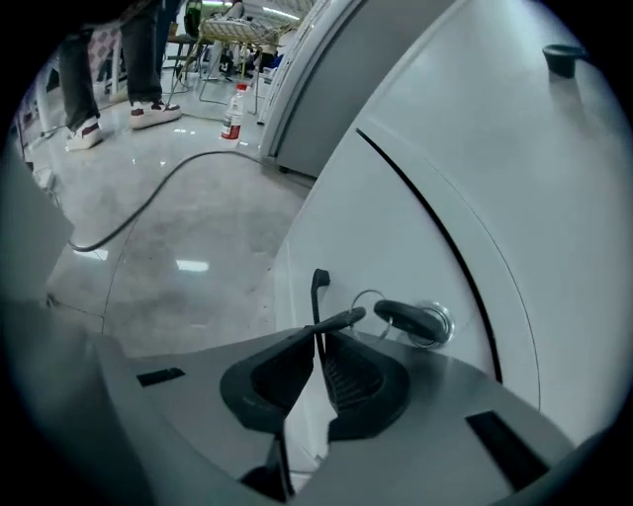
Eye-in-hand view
please estimate depth for the point at x=361, y=134
I need it in cm.
Answer: about 10 centimetres
is the point at x=251, y=212 behind the point at x=293, y=175 depth-wise
(yes/no)
Answer: no
Does the point at x=235, y=129 appear closer to the camera than the point at x=192, y=173 in this picture? (yes/no)
Answer: no
Give an estimate of the distance between the point at x=282, y=154 and the point at x=361, y=134. I need it in cm.
Answer: about 42 centimetres
